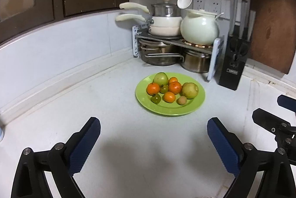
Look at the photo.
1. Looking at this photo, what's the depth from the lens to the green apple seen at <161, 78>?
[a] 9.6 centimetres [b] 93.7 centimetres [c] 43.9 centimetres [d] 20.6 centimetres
[c] 43.9 centimetres
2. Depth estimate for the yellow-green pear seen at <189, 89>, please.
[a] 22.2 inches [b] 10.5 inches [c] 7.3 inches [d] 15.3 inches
[d] 15.3 inches
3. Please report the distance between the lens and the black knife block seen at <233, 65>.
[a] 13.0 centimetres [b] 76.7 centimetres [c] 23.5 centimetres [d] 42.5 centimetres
[d] 42.5 centimetres
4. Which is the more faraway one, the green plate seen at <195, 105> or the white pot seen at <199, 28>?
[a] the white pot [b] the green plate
[a] the white pot
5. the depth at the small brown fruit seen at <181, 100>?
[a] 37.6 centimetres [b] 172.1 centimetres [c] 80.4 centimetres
[a] 37.6 centimetres
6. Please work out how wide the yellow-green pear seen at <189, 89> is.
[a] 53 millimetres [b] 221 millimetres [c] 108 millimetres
[a] 53 millimetres
